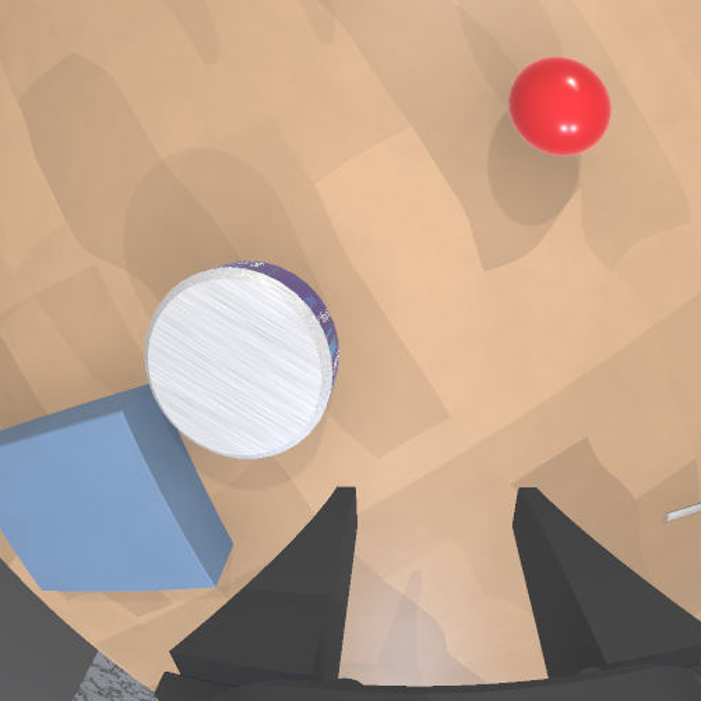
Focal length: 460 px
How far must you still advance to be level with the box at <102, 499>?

Approx. 52 mm.

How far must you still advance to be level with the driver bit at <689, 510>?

Approx. 101 mm.

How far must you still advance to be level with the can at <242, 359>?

Approx. 58 mm.

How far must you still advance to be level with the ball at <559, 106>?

Approx. 53 mm.

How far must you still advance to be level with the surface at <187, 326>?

Approx. 56 mm.

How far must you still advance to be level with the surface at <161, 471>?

Approx. 62 mm.

